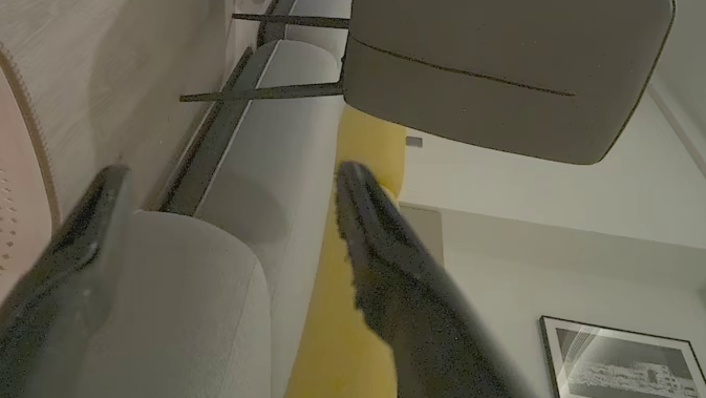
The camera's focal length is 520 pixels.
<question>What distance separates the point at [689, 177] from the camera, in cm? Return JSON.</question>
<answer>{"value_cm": 317}</answer>
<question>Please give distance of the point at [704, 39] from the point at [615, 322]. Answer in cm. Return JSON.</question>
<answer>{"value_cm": 204}</answer>
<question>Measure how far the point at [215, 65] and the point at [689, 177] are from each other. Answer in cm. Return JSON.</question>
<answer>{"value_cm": 282}</answer>
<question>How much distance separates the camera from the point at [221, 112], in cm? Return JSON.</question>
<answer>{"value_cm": 142}</answer>
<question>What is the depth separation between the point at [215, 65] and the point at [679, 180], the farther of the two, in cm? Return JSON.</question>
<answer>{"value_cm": 173}</answer>
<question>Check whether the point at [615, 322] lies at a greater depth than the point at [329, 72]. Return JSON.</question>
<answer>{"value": true}</answer>
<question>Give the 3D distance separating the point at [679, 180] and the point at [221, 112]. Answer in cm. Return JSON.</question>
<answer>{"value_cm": 272}</answer>
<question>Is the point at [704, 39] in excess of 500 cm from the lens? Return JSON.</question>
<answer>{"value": false}</answer>
